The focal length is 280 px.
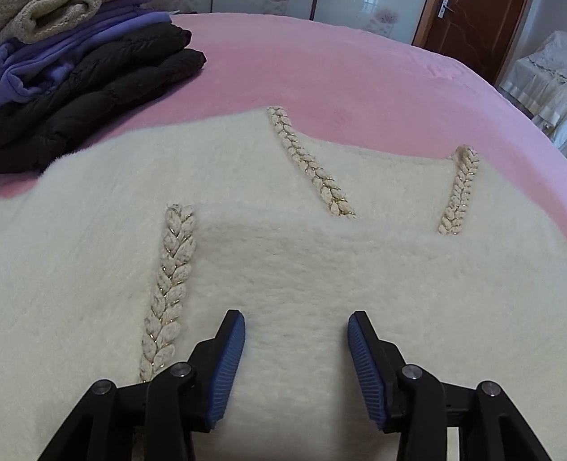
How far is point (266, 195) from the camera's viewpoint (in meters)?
0.16

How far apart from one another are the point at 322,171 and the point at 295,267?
0.255ft

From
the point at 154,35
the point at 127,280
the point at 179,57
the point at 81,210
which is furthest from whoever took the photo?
the point at 179,57

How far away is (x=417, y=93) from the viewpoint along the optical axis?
0.37 meters

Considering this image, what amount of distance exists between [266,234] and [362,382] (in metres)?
0.08

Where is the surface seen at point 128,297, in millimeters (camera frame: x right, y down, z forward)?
(-74, 31, 113)

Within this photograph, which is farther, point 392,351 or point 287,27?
point 287,27

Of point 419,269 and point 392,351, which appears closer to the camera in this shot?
point 392,351

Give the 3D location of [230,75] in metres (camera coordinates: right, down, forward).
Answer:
(-0.070, -0.205, 0.317)

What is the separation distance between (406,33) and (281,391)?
2.07 m

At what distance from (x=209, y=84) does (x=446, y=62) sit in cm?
100.6

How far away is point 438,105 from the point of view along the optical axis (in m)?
0.35

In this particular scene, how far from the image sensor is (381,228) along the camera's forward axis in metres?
0.15

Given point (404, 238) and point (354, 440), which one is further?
point (404, 238)

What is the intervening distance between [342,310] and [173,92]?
0.977ft

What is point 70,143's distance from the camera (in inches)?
7.79

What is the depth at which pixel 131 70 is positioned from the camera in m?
0.23

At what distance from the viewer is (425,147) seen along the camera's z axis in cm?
24.1

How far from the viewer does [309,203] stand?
0.512ft

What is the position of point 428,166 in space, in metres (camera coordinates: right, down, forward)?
(0.121, -0.056, 0.204)

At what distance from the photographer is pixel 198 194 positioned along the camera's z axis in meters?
0.15

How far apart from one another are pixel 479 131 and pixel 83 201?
478 millimetres

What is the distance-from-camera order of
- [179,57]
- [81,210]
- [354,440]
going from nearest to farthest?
[354,440]
[81,210]
[179,57]
